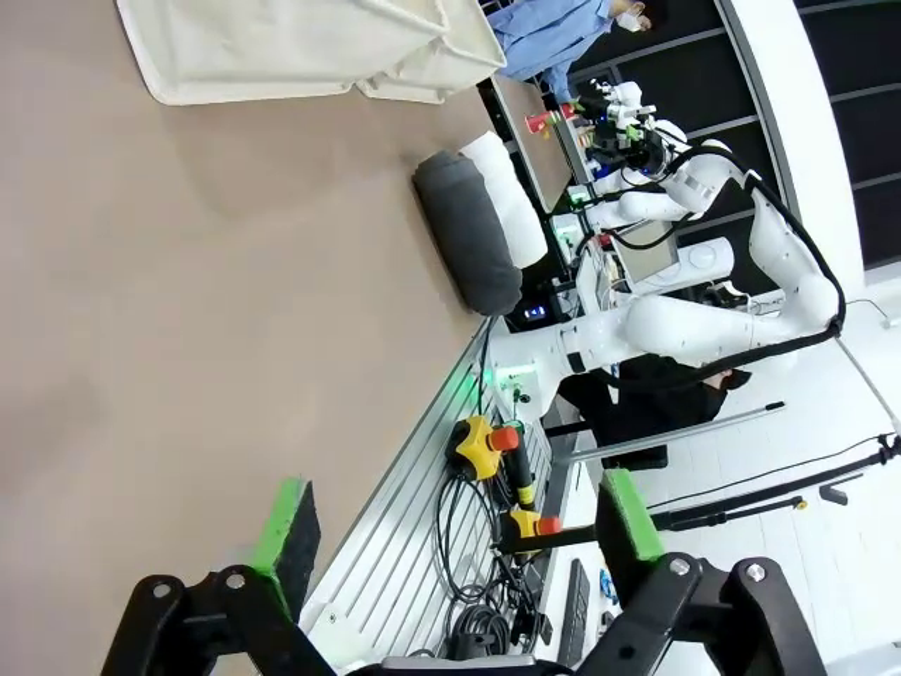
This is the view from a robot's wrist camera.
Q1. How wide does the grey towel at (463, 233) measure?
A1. Edge to edge, the grey towel at (463, 233) spans 0.08 meters.

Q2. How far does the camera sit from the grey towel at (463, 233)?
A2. From the look of it, the grey towel at (463, 233) is 0.59 meters from the camera.

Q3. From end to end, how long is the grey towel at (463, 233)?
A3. Based on the photo, the length of the grey towel at (463, 233) is estimated at 0.21 meters.

